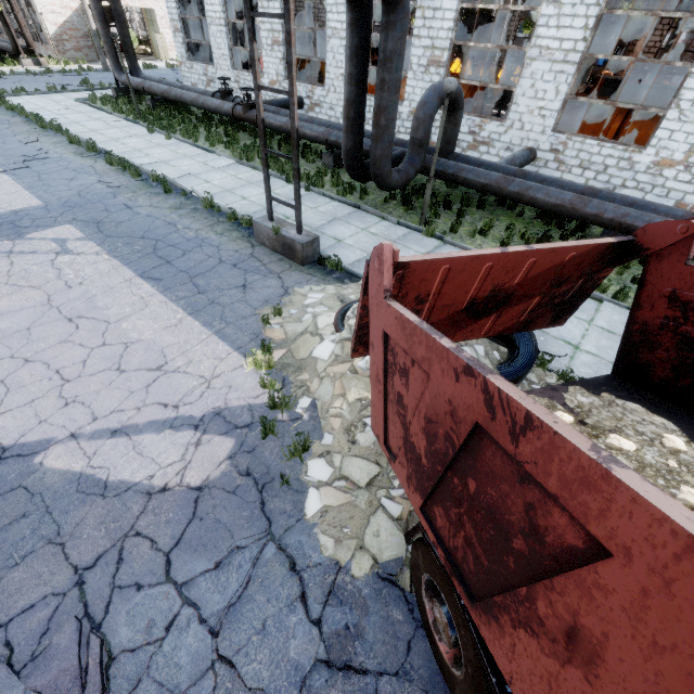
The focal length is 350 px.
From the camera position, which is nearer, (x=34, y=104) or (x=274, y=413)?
(x=274, y=413)

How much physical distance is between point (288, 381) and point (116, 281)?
4.79 meters

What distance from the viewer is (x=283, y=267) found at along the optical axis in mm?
8195

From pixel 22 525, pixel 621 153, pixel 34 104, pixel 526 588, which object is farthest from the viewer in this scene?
pixel 34 104

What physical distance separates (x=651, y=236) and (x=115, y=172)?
48.5 feet

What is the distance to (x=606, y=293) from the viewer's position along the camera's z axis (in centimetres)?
808

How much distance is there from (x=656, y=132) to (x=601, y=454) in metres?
14.4

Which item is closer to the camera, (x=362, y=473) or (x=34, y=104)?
(x=362, y=473)

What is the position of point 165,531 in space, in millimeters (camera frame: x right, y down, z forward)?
(-2075, 2113, 3965)

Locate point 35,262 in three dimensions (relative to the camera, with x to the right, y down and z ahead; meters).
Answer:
(-7.01, -1.89, 7.80)

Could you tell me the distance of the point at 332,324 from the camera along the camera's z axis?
19.3 ft

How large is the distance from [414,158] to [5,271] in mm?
10454

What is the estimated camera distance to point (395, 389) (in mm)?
2764

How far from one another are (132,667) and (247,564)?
1195mm

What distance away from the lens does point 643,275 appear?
3652 mm

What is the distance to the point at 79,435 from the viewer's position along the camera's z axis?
188 inches

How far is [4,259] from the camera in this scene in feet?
25.7

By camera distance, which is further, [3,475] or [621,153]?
[621,153]

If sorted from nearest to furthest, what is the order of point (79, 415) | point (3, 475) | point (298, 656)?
point (298, 656), point (3, 475), point (79, 415)

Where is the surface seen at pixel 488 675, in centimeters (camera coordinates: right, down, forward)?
(88, 205, 217)

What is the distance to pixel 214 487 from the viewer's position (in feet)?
14.1

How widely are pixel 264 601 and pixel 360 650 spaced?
1.04 meters

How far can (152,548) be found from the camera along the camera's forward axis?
3840mm
